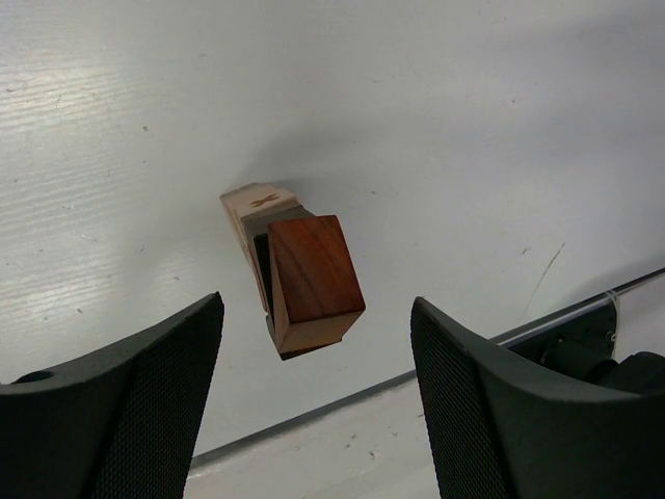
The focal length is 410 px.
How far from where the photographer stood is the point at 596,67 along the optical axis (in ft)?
1.317

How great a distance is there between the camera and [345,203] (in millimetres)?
349

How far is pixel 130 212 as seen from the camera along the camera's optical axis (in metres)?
0.293

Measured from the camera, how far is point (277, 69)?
301 millimetres

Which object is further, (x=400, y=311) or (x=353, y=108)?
(x=400, y=311)

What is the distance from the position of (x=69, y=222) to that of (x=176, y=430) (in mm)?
236

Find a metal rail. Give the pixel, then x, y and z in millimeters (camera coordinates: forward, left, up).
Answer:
(582, 312), at (483, -301, -72)

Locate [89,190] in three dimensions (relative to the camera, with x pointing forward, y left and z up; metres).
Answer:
(0.281, 0.168, 0.043)

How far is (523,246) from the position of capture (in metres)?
0.432

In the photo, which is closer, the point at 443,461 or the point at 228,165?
the point at 443,461

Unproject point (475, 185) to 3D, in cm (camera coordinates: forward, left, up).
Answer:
(39.0, -13.9, 6.4)

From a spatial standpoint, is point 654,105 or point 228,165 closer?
point 228,165

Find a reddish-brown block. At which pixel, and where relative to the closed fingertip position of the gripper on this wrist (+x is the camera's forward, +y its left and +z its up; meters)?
[315,276], offset (0.006, 0.000, 0.009)

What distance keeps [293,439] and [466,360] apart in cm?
34.8

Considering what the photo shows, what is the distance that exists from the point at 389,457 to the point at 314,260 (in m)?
0.370

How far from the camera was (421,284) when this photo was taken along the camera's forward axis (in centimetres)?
39.9

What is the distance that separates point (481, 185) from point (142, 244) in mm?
306

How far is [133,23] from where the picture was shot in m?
0.264

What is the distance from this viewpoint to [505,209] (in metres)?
0.410
